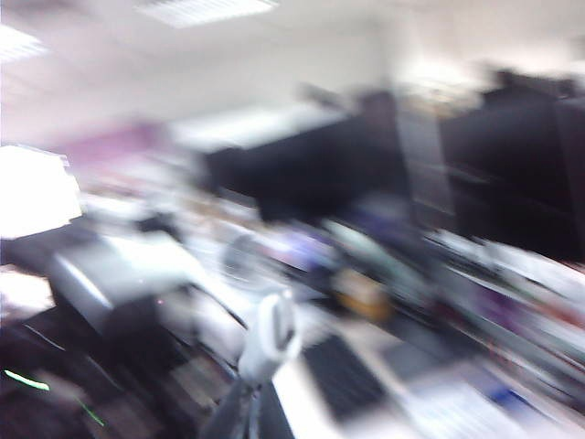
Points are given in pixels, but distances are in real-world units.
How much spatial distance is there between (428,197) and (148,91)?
3.668m

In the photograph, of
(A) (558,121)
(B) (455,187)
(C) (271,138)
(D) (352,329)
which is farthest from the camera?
(C) (271,138)

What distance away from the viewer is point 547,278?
846 millimetres

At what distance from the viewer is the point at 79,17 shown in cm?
346.3

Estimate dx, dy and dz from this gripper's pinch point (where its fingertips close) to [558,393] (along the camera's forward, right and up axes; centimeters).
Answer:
(63.8, 46.9, -27.2)

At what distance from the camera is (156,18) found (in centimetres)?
364.0

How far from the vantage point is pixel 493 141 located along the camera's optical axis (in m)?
0.849

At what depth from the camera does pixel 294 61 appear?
3.964 meters

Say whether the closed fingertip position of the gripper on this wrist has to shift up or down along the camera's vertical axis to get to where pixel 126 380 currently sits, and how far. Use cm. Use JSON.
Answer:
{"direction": "down", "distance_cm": 6.4}

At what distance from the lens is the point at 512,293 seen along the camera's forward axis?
853 millimetres

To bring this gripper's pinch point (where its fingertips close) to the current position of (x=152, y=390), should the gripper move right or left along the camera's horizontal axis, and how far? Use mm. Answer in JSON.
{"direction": "left", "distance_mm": 82}

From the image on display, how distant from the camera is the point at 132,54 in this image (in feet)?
12.756

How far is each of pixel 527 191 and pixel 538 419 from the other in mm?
408

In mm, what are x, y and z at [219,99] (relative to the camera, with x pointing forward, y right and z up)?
(4077, -763, 1164)

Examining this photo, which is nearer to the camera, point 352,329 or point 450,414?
point 450,414

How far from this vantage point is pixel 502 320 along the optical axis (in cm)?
86.8

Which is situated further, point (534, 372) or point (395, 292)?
point (395, 292)

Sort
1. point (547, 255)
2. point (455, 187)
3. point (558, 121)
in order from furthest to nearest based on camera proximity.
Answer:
point (455, 187) > point (547, 255) > point (558, 121)

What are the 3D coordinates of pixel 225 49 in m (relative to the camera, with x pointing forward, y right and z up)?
(3.946, -0.685, 1.592)

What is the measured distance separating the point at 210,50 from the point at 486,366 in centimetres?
381.0

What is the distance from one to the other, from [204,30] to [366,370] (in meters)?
3.672

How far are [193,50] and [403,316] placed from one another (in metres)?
3.553

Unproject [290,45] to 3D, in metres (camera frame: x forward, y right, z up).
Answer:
(3.922, -0.071, 1.625)

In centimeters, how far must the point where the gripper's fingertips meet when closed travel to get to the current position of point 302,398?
92.6

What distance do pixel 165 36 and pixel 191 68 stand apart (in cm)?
34.3

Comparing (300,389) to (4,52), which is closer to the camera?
(300,389)

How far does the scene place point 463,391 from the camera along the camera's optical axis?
81.1 centimetres
